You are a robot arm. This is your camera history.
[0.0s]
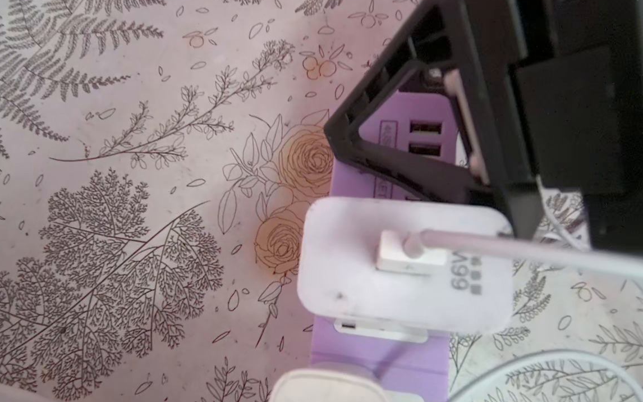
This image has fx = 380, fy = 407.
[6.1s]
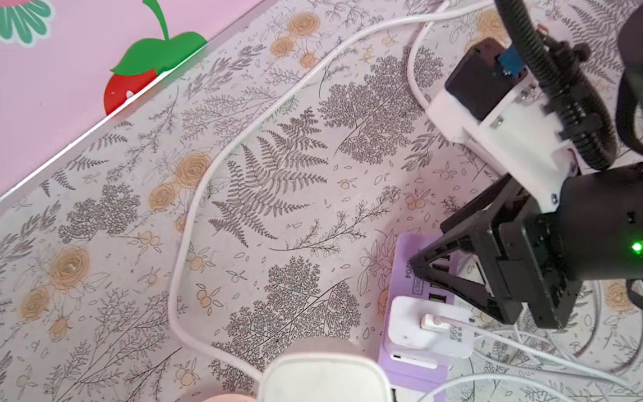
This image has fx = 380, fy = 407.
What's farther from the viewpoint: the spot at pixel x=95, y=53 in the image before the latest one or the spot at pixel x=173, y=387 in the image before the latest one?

The spot at pixel x=95, y=53 in the image before the latest one

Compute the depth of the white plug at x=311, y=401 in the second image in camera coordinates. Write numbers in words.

Three inches

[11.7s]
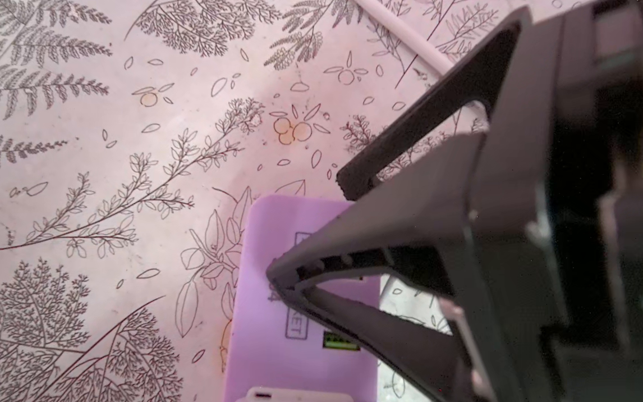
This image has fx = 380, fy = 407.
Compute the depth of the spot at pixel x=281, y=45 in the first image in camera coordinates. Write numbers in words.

Eight inches

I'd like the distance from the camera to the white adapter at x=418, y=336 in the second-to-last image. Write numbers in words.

Ten inches

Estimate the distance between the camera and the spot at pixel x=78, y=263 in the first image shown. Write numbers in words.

Seven inches

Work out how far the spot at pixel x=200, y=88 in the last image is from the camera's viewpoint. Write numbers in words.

Seven inches

